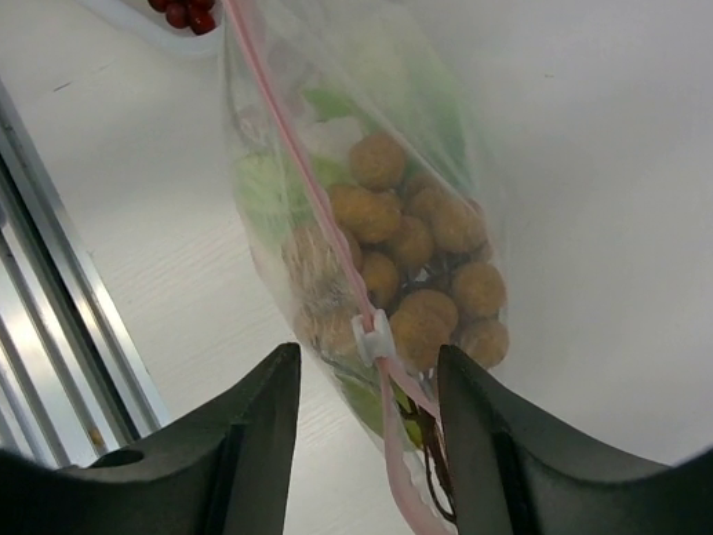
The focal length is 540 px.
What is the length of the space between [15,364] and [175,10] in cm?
30.2

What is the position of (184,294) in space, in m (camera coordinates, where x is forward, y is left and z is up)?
(0.425, 0.134, -0.021)

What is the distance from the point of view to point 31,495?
3.9 centimetres

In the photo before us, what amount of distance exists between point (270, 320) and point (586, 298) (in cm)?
24.6

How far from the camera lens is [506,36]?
438 mm

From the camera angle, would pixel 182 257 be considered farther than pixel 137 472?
Yes

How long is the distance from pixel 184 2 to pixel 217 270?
0.21 meters

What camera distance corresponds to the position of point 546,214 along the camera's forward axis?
0.42 metres

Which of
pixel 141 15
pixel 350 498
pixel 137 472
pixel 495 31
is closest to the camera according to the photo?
pixel 137 472

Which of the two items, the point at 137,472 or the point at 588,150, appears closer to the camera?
the point at 137,472

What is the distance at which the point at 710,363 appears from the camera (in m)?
0.40

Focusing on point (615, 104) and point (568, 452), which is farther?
point (615, 104)

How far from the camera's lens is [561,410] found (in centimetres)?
40.4

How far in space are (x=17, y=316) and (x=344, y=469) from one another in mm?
283

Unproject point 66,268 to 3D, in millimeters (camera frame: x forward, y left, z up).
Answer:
(433, 229, -1)

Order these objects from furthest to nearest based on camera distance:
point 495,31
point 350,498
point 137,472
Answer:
point 495,31, point 350,498, point 137,472

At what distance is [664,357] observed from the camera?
1.331 ft

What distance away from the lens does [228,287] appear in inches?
16.72

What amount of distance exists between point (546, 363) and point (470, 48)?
0.26 metres

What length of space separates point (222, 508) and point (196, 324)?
1.199ft

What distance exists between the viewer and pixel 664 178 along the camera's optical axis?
421mm

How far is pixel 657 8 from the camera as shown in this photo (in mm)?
435

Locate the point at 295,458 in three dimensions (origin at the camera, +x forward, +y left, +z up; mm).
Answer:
(408, 46, -146)
